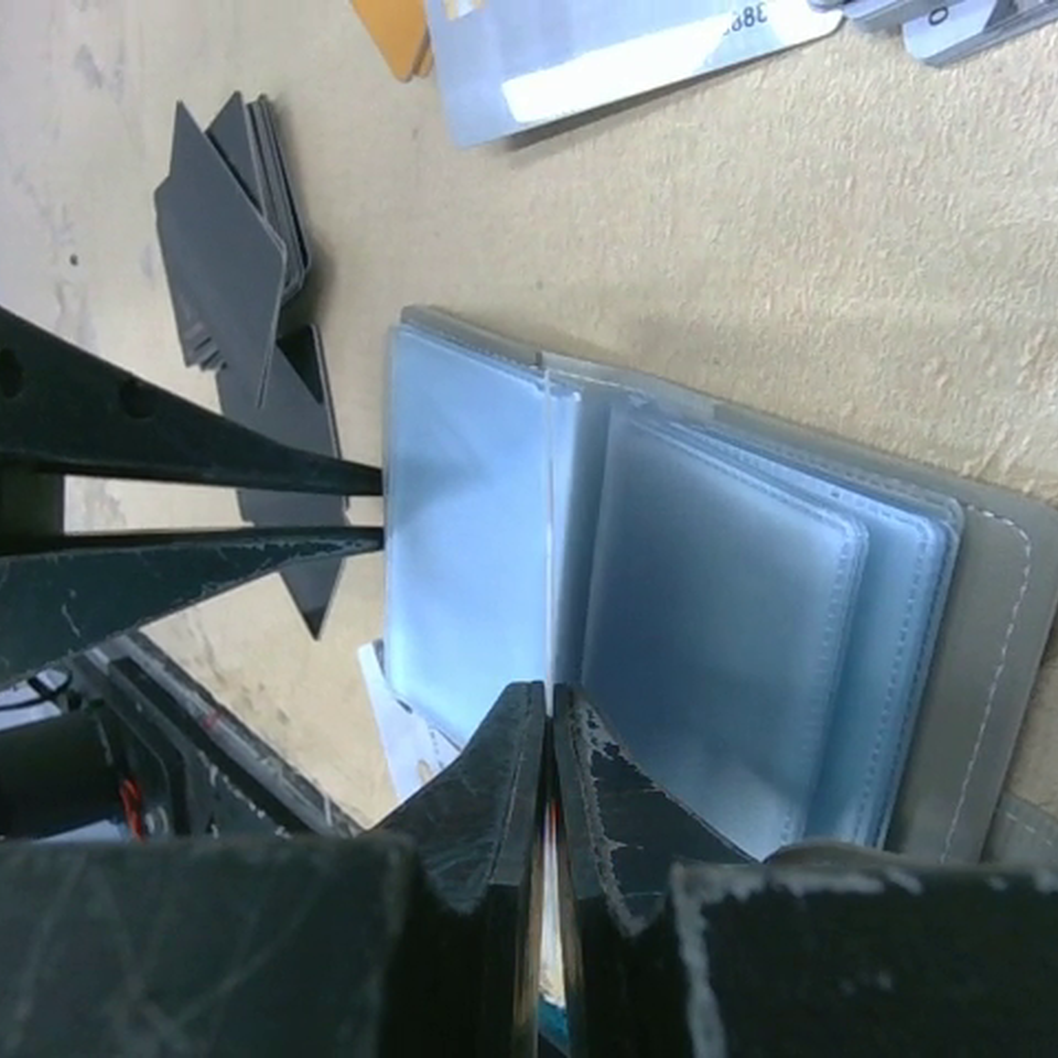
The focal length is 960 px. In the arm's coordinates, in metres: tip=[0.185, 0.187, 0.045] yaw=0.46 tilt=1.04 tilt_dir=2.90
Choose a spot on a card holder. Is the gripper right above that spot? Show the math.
Card holder: pixel (730, 541)
Going straight down, the gripper lands at: (685, 671)
Error right in the picture ≈ 0.010 m
Error up in the picture ≈ 0.024 m
Picture right, in the arm's axes = (cos(yaw), sin(yaw)) = (cos(0.46), sin(0.46)) = (0.896, 0.444)
Picture up, in the arm's axes = (-sin(yaw), cos(yaw)) = (-0.444, 0.896)
Move = error right × picture right + error up × picture up = 0.010 × (0.896, 0.444) + 0.024 × (-0.444, 0.896) = (-0.002, 0.026) m
Goal = tip + move = (0.185, 0.187) + (-0.002, 0.026) = (0.183, 0.213) m
Length of the move = √((-0.002)² + 0.026²) = 0.026 m
Lined up (within 0.02 m)? 0.026 ≥ 0.02, so no
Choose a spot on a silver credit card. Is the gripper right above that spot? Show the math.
Silver credit card: pixel (543, 60)
Going straight down, the gripper lands at: (685, 671)
Error right in the picture ≈ -0.036 m
Error up in the picture ≈ 0.104 m
Picture right, in the arm's axes = (cos(yaw), sin(yaw)) = (cos(0.46), sin(0.46)) = (0.896, 0.444)
Picture up, in the arm's axes = (-sin(yaw), cos(yaw)) = (-0.444, 0.896)
Move = error right × picture right + error up × picture up = -0.036 × (0.896, 0.444) + 0.104 × (-0.444, 0.896) = (-0.078, 0.077) m
Goal = tip + move = (0.185, 0.187) + (-0.078, 0.077) = (0.107, 0.264) m
Length of the move = √((-0.078)² + 0.077²) = 0.110 m
Lined up (within 0.02 m)? 0.110 ≥ 0.02, so no
